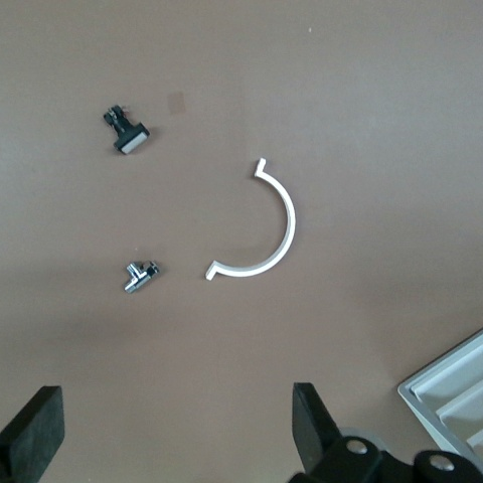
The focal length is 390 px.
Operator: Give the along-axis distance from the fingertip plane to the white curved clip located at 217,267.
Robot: 42.8 centimeters along the approach axis.
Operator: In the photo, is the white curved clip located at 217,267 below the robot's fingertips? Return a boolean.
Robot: False.
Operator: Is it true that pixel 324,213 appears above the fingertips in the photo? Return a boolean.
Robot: True.
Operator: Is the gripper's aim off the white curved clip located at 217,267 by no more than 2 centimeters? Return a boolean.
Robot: false
